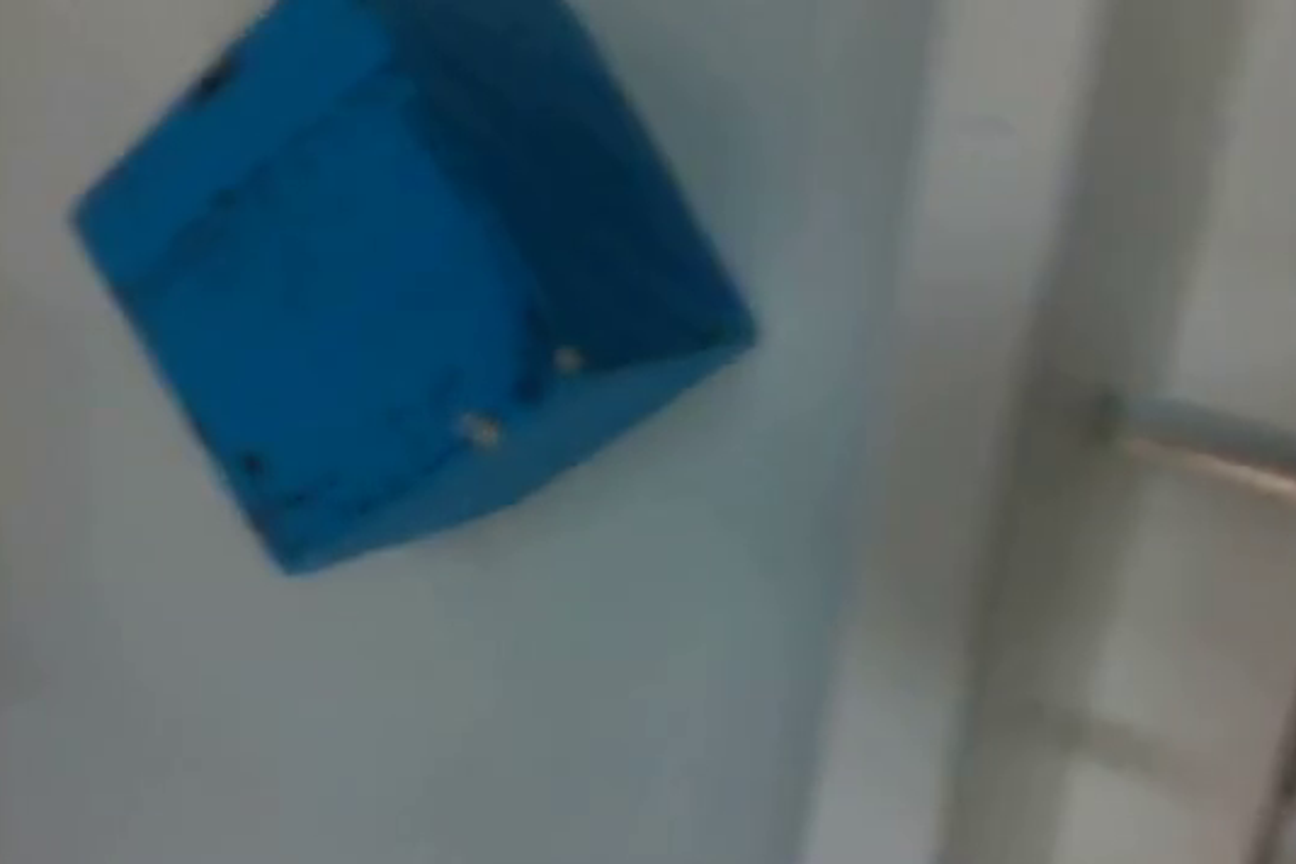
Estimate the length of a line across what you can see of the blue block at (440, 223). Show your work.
Physical size ≈ 7.1 cm
Edge pixels: (170, 388), (633, 107)
Size in pixels = √((633 - 170)² + (388 - 107)²) = 542 px
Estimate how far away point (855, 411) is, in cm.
19.8
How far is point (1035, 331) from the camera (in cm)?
12.8
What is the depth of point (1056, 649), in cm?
18.3
